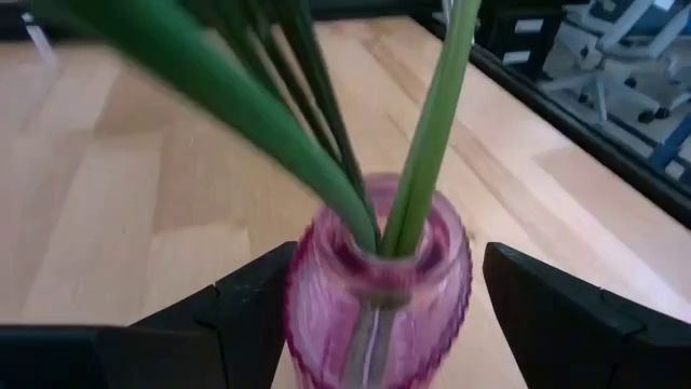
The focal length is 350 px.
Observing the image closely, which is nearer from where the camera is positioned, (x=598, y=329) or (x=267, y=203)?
(x=598, y=329)

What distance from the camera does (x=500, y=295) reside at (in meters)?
0.094

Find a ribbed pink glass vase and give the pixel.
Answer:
(377, 292)

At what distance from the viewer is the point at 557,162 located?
23.5cm

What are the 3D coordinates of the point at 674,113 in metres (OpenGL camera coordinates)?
(1.879, 0.484, -1.998)

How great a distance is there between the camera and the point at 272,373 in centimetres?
8.7

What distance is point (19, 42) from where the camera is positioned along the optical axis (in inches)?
13.57

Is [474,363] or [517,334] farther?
[474,363]

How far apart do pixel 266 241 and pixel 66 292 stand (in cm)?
8.8

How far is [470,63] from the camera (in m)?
0.352

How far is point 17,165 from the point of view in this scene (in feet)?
0.696

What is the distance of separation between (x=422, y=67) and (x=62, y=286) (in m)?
0.319

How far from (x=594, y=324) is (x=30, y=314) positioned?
7.74 inches

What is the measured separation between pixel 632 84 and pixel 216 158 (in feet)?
8.669

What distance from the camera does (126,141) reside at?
234 mm

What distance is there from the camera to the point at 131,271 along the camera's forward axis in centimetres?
16.1

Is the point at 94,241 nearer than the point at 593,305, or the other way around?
the point at 593,305

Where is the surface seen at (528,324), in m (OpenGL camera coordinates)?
(0.042, -0.030, -0.082)
